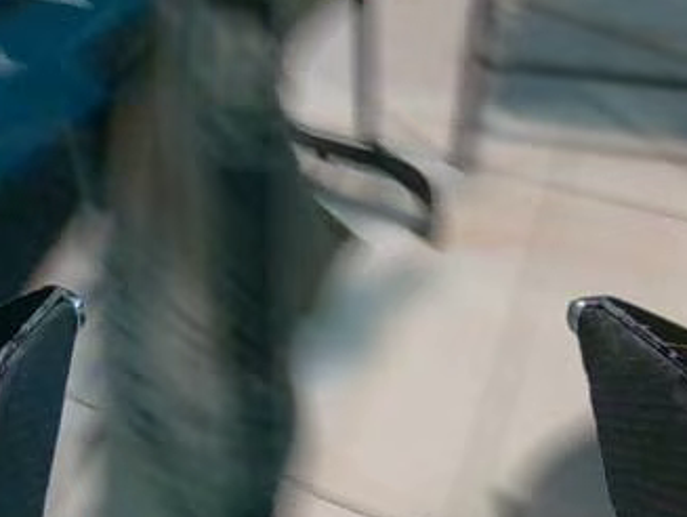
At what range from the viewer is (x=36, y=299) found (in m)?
0.098

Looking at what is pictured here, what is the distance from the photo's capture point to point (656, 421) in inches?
3.76

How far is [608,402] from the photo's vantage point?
0.107 meters

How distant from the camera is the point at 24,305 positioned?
3.73 inches

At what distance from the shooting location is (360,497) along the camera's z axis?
3.150ft
